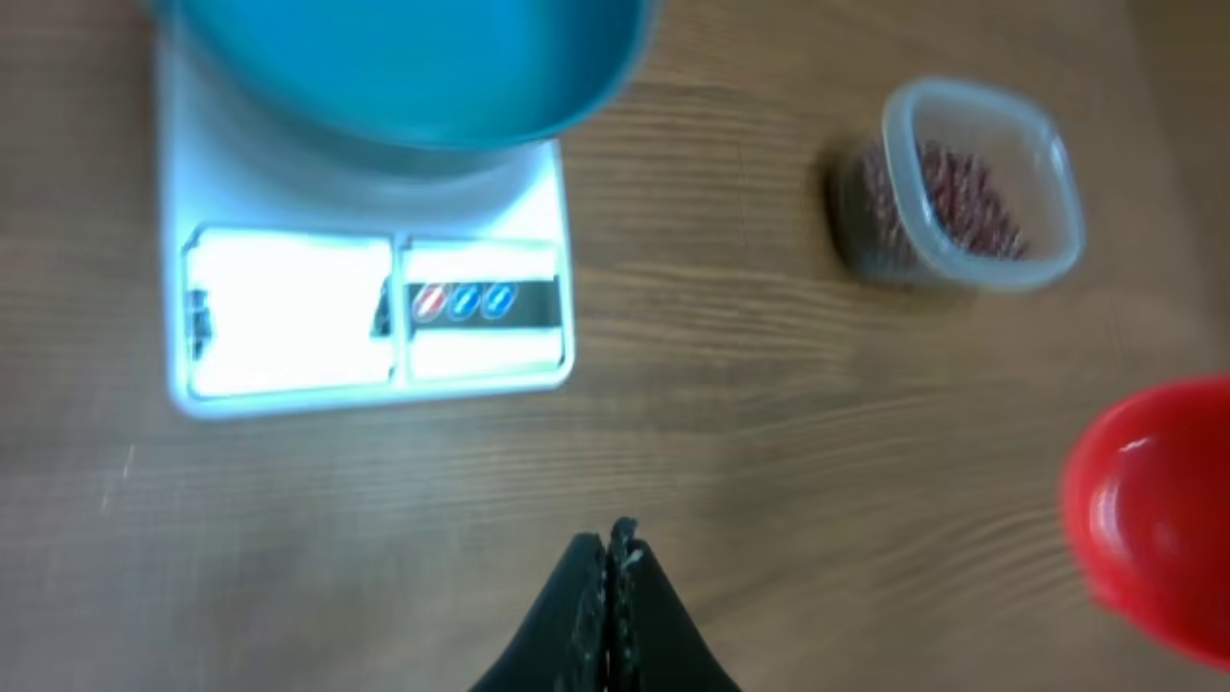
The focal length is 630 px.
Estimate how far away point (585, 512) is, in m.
0.284
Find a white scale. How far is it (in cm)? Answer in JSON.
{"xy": [310, 212], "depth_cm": 23.5}
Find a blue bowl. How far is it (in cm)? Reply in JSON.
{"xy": [416, 74], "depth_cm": 24.8}
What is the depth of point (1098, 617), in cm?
43.8
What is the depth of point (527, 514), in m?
0.272
